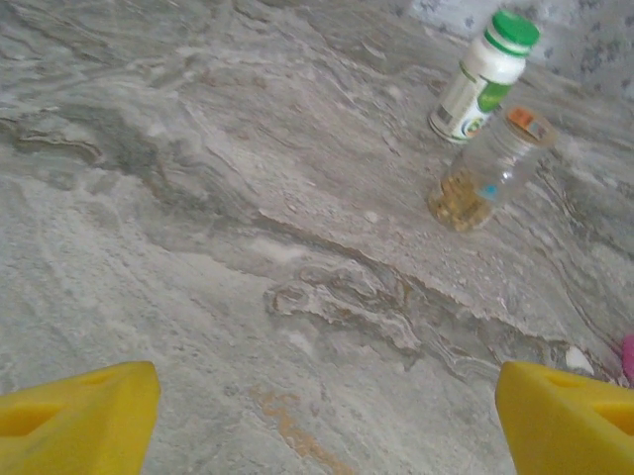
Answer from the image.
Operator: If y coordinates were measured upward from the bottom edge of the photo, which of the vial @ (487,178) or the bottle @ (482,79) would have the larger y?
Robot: The bottle
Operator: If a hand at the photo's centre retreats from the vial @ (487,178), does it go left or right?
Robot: Left
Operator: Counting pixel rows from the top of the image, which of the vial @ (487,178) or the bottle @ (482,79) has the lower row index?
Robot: The bottle
